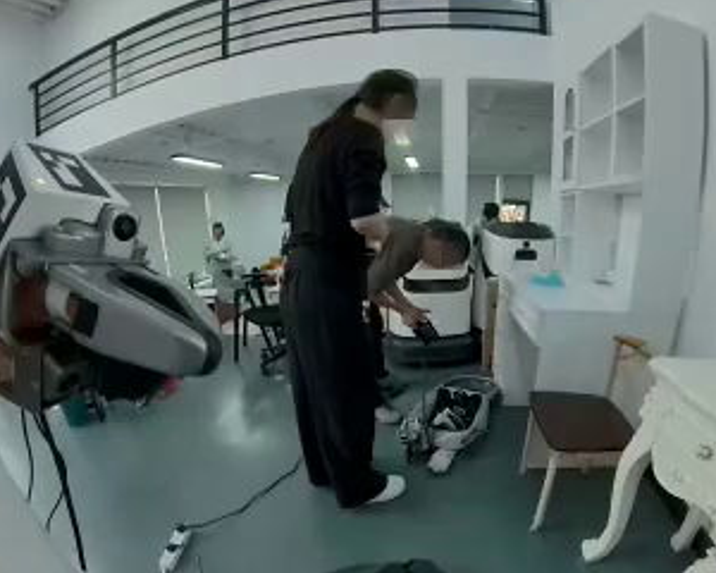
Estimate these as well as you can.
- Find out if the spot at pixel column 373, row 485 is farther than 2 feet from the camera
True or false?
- True.
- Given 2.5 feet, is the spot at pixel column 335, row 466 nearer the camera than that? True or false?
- False.
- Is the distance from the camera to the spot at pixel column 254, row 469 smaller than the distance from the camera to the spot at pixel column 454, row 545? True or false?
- False.
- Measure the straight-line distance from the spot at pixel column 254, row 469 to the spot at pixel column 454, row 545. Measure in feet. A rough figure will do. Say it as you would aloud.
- Three feet.
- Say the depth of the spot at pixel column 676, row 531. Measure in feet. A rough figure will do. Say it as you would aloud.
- Three feet.
